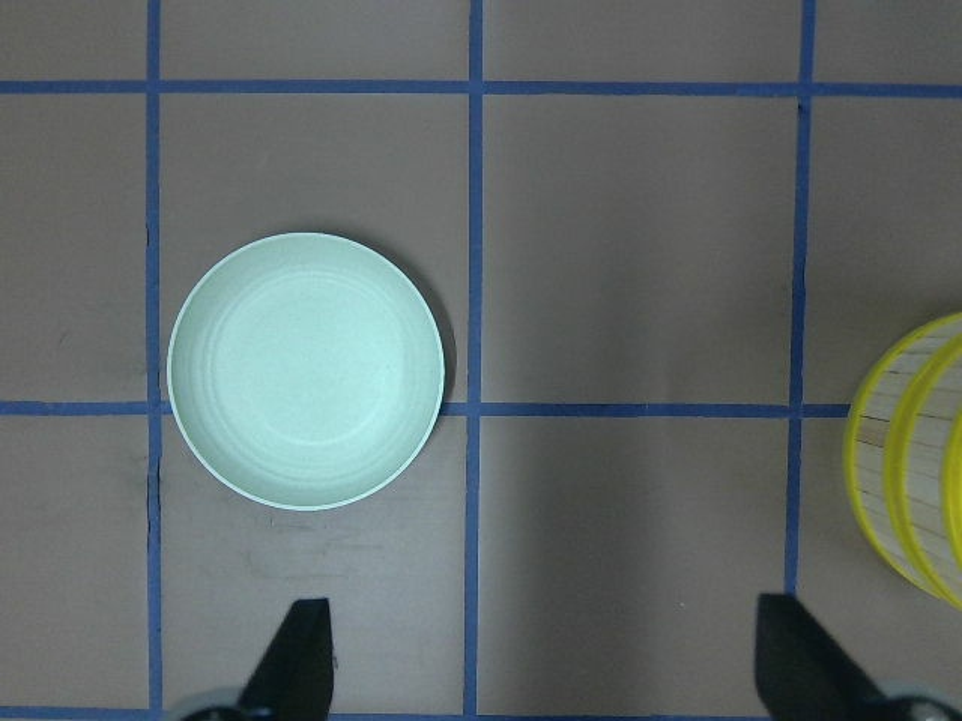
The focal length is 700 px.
> Before grasping the pale green plate at pixel (307, 371), what lateral and vertical alignment move is needed?
14.6 centimeters to the left; 1.2 centimeters up
> how far forward along the approach axis is the pale green plate at pixel (307, 371) relative to the finger tips
roughly 36.5 centimeters
